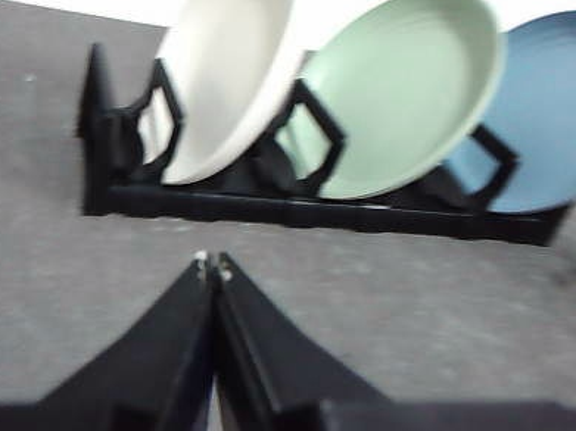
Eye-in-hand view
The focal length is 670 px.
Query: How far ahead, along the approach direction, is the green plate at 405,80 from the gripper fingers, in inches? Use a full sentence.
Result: The approach-axis offset between the TCP and the green plate at 405,80 is 16.0 in.
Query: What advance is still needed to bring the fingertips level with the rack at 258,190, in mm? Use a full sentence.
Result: Depth-wise, along the approach, the rack at 258,190 lies in front of the fingers by 345 mm.
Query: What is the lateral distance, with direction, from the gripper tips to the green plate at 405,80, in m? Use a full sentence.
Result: To be in line with the green plate at 405,80, the fingertips should slide 0.155 m to the right.
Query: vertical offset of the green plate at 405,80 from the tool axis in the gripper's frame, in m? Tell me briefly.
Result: Move the gripper 0.071 m down.
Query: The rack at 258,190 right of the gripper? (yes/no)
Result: yes
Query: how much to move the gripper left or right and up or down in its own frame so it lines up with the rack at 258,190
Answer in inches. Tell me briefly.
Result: Move 1.4 in to the right and 5.5 in down.
